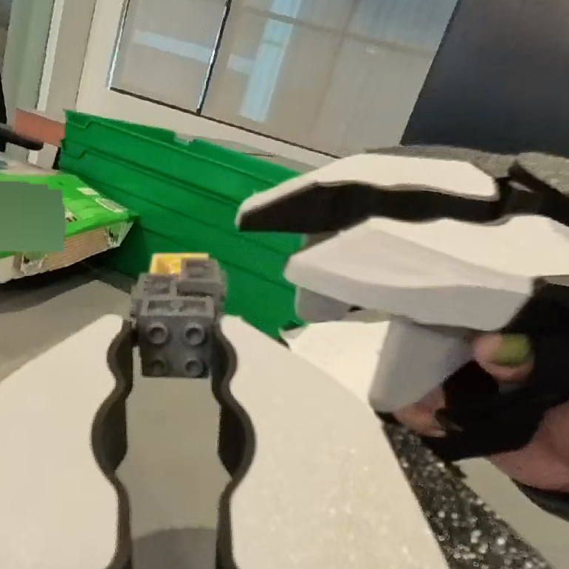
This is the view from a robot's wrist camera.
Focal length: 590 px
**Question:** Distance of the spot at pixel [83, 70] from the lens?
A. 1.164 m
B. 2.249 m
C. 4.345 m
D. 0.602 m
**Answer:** C

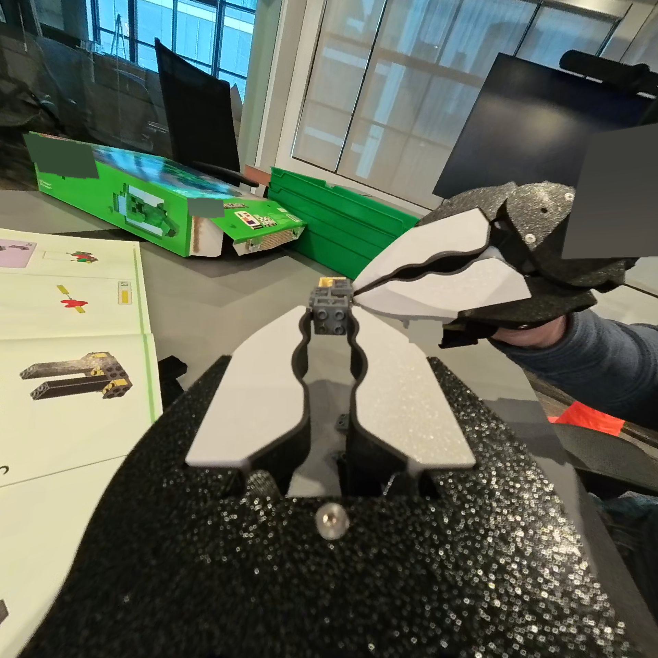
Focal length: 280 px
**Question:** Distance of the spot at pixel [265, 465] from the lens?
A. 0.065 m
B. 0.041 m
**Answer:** A

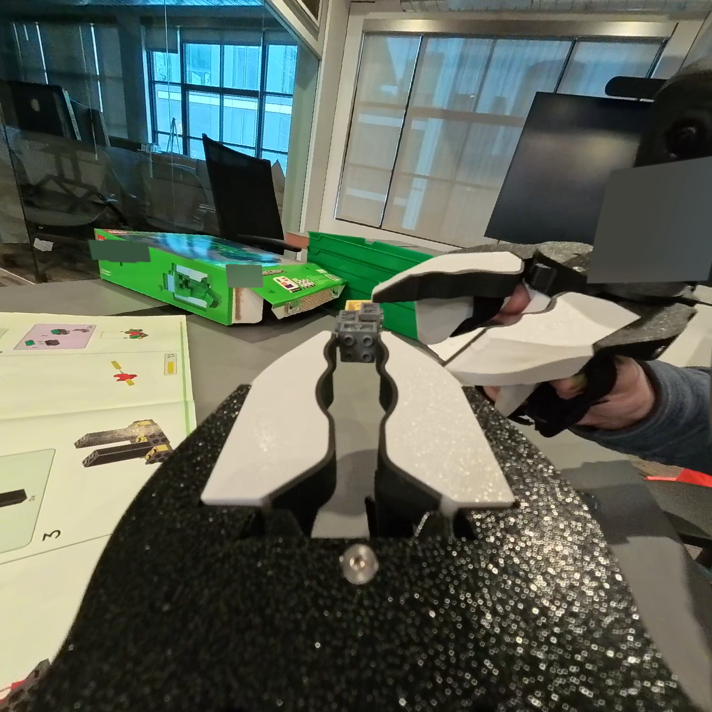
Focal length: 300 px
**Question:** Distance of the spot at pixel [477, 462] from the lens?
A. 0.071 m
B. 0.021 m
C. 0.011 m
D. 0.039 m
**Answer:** A

